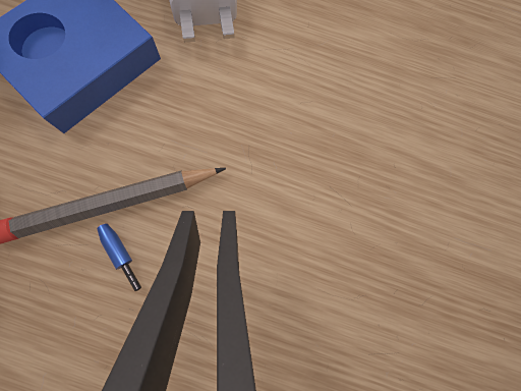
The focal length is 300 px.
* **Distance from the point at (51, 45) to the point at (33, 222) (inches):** 4
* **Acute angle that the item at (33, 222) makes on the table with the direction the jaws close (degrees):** 17
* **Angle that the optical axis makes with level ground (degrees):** 77
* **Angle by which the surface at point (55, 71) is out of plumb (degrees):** 90
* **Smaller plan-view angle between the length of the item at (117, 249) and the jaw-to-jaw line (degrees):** 57
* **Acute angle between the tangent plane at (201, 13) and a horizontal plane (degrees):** 90
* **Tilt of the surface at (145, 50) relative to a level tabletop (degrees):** 90
